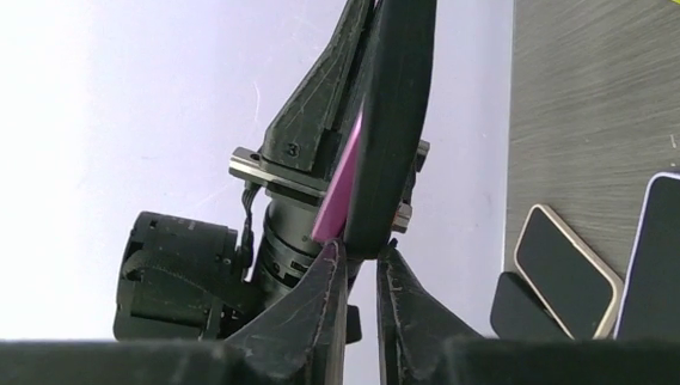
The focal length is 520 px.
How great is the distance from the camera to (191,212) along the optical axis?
61.3 cm

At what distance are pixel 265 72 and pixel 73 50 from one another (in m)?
0.211

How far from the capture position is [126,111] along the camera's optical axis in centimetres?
60.3

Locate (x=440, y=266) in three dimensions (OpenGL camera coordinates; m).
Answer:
(0.132, -0.097, -0.670)

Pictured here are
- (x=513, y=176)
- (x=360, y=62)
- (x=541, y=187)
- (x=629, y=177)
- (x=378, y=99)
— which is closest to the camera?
(x=378, y=99)

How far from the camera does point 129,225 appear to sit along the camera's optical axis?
599 millimetres

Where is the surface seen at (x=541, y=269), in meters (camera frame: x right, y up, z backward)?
(0.201, -0.077, -0.500)

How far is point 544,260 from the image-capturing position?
0.496 m

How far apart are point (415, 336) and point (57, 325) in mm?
610

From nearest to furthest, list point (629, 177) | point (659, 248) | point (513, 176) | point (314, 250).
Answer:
point (314, 250) → point (659, 248) → point (629, 177) → point (513, 176)

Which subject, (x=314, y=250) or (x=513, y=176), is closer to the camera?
(x=314, y=250)

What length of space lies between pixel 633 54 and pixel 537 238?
19.5 centimetres

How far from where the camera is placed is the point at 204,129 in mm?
618

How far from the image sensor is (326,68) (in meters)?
0.184

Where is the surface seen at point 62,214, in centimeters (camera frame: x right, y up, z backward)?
(-30.5, -2.5, -58.8)

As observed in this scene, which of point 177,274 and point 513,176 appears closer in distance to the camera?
point 177,274

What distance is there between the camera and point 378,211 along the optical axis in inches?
5.10

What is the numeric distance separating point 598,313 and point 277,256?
30.1 cm

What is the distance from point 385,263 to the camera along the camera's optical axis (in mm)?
125

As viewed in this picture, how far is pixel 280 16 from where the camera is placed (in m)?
0.639

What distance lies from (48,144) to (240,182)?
21.0cm

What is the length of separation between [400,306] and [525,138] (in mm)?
519

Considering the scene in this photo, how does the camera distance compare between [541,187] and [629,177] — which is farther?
[541,187]
